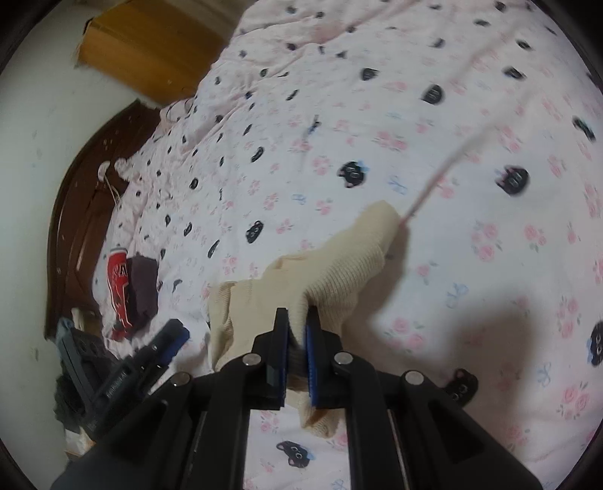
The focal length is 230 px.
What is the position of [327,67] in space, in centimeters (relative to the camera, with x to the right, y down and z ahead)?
(6.1, -35.0, 32.8)

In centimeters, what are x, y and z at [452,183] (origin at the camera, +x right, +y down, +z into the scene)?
(12.9, -5.8, 15.3)

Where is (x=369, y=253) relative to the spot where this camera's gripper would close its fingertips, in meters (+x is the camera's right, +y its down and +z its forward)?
(0.045, -0.037, 0.009)

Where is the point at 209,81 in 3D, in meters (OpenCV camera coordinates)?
(-0.293, -0.592, 0.595)

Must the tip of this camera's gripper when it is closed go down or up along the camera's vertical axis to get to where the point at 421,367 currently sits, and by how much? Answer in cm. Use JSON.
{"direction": "down", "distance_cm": 4.3}

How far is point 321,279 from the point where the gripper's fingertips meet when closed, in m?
0.026

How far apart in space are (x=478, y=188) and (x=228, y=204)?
1.108ft

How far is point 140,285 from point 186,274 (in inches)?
7.51

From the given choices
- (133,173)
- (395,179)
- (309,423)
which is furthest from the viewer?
(133,173)

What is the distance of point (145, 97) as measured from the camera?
4.039ft

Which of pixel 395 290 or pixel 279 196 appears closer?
pixel 395 290

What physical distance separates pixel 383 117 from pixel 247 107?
1.520ft

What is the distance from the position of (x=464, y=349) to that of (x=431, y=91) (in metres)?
0.257

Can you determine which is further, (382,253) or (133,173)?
(133,173)

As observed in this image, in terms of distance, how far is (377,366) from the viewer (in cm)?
14.9

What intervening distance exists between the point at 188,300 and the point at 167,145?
77.8 cm

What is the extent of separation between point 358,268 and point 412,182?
4.08 inches

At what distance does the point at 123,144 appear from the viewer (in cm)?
113.6

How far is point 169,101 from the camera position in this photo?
1.306 meters

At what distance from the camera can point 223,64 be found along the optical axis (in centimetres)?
54.7

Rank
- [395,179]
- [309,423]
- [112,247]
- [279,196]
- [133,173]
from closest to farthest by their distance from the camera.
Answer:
[309,423], [395,179], [279,196], [112,247], [133,173]

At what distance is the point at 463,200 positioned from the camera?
14.4 centimetres

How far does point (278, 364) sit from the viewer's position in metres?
0.076

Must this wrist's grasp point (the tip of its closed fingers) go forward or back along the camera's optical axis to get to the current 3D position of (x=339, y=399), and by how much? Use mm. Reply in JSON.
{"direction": "back", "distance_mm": 64}

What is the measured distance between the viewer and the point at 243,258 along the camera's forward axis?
11.53 inches

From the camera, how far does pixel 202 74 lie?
46.70 inches

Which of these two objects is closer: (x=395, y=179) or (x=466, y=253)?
(x=466, y=253)
